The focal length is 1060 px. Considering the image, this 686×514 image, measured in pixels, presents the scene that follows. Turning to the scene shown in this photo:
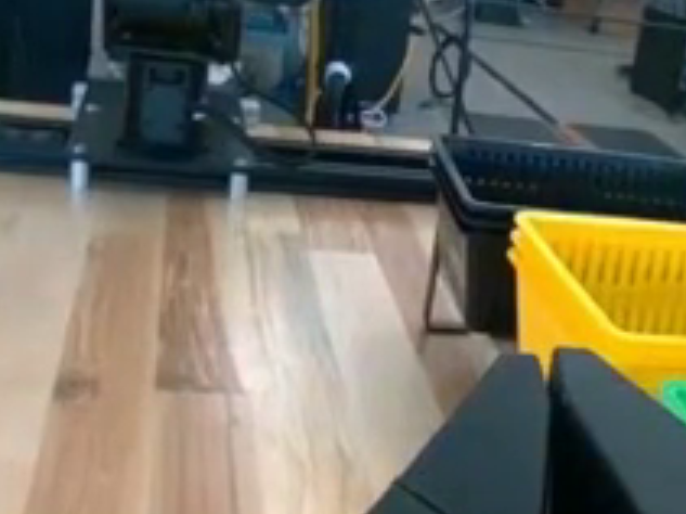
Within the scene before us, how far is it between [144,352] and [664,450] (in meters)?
0.454

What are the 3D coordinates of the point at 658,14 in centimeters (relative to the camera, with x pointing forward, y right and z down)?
(420.2, 131.5, -100.5)

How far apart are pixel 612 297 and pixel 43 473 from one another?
0.780 ft

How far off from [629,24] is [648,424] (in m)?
4.494

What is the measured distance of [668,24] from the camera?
412.5cm

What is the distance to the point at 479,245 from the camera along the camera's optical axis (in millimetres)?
479

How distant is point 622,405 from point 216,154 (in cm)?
68.5

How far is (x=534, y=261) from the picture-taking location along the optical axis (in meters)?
0.379

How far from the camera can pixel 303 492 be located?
0.424 metres

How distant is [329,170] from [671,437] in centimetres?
71.5

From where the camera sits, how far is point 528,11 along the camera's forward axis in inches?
172.33

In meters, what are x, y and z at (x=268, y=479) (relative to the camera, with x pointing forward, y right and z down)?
(0.431, -0.028, 0.089)

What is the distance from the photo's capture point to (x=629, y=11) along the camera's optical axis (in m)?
4.303

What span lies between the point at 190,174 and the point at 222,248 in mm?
117

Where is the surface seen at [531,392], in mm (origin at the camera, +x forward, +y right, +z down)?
(90, 17, 12)

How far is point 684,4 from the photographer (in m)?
4.180

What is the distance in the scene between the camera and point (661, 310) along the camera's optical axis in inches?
17.29

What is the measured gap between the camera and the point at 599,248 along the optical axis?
427 millimetres
